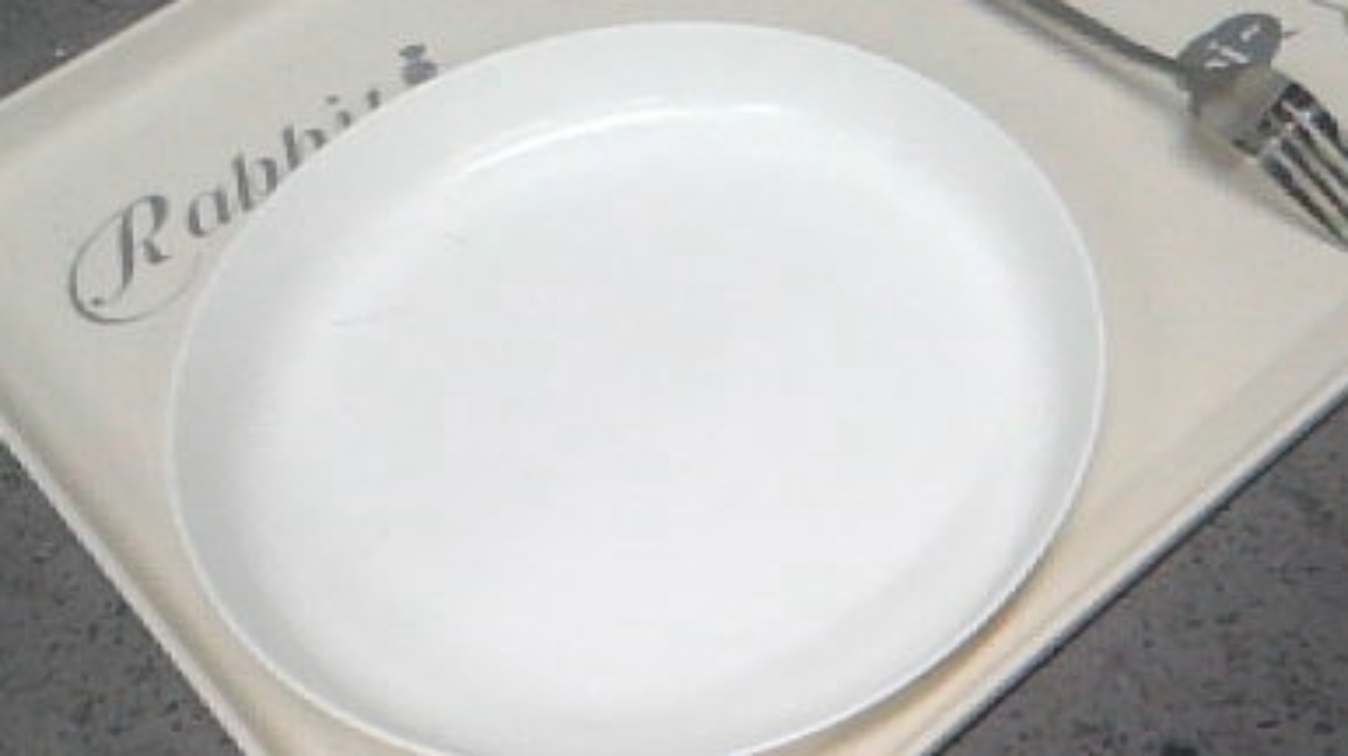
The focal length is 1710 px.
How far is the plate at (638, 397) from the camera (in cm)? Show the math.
Physical span ≈ 18.3 cm
Edges: (173, 400), (1101, 400)
Apparent span = 1101 - 173 = 928 px
Depth = focal length · physical span / apparent span = 1710 · 18.3 / 928 = 33.7 cm
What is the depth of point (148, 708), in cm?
32.7
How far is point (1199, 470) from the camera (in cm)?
33.7
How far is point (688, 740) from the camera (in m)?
0.31
